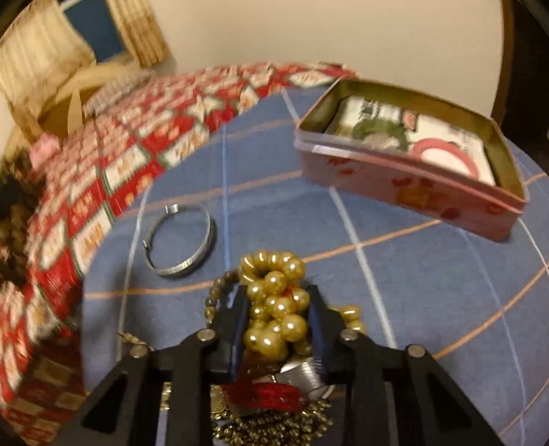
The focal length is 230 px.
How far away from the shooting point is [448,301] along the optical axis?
10.5 centimetres

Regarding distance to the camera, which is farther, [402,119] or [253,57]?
[253,57]

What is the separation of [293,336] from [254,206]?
4.70 inches

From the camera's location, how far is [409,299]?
0.375 ft

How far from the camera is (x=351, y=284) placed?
0.425 ft

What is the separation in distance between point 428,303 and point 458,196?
0.076 meters

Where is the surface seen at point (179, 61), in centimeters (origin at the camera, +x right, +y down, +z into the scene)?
(-91.5, -159.4, 164.6)

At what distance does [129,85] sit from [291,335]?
6.070ft

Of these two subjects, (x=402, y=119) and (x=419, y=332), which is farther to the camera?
(x=402, y=119)

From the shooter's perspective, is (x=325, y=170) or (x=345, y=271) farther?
(x=325, y=170)

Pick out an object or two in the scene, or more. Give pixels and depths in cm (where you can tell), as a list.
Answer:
- blue plaid tablecloth (410,297): 11.5 cm
- gold pearl strand (275,308)
- silver bangle (179,242)
- red band (269,395)
- fine gold chain (274,430)
- pink tin (410,182): 13.5 cm

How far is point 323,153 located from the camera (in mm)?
158

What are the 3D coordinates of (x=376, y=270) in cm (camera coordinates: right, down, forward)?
(6.5, 3.0, 13.1)

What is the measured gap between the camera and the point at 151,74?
1.256m

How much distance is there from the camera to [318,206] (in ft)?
0.566

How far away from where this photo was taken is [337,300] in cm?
12.5

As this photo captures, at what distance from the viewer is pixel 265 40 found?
4.189 ft

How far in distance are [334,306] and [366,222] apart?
6.7cm
